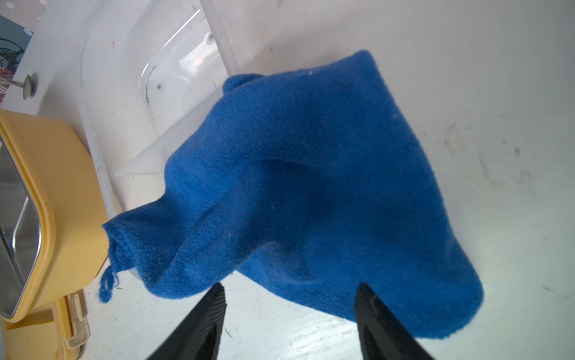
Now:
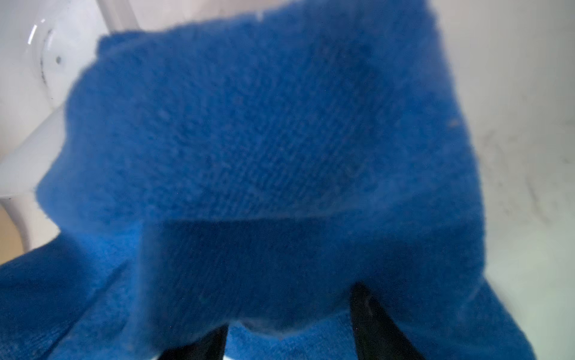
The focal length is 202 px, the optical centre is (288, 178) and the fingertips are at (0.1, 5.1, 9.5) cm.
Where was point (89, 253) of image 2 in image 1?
[184, 205]
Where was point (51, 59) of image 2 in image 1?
[154, 86]
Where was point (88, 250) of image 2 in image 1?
[184, 203]
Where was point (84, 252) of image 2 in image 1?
[180, 205]
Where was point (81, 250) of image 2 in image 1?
[178, 204]
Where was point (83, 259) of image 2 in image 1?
[180, 210]
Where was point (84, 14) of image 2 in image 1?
[179, 56]
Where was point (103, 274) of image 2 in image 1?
[195, 217]
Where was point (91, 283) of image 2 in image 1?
[187, 223]
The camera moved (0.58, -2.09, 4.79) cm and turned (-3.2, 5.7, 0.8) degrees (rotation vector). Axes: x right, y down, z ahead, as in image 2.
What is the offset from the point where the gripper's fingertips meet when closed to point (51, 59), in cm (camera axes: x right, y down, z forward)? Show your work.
In image 1: (154, 86)
Lens distortion: small
With the camera's turn undone = (154, 86) rotated by (3.2, -5.7, -0.8) degrees = (117, 66)
Disparity in x = 117 - 51 = 66 px
Pixels from centre = 117 - 288 = -171 px
Depth = (focal length * move right - pixels from centre * move ahead) / disparity = (202 * 0.58 - (-171) * 4.79) / 66 = (117.16 - (-819.09)) / 66 = 936.25 / 66 = 14.2 cm
Right of the camera ~ -16.7 cm
Down from the camera ~ -7.7 cm
From the fingertips = (right, down, depth) - fingertips = (-16.7, -7.7, 14.2) - (0.1, 5.1, 9.5) = (-16.8, -12.8, 4.7) cm
Is that point where the fingertips would close? no
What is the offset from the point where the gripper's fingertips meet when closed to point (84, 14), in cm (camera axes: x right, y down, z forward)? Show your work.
In image 1: (179, 56)
Lens distortion: small
With the camera's turn undone = (179, 56) rotated by (3.2, -5.7, -0.8) degrees = (145, 33)
Disparity in x = 145 - 84 = 61 px
Pixels from centre = 145 - 288 = -143 px
Depth = (focal length * move right - pixels from centre * move ahead) / disparity = (202 * 0.58 - (-143) * 4.79) / 61 = (117.16 - (-684.97)) / 61 = 802.13 / 61 = 13.1 cm
Right of the camera ~ -13.3 cm
Down from the camera ~ -9.9 cm
From the fingertips = (right, down, depth) - fingertips = (-13.3, -9.9, 13.1) - (0.1, 5.1, 9.5) = (-13.4, -15.0, 3.6) cm
Is that point where the fingertips would close? no
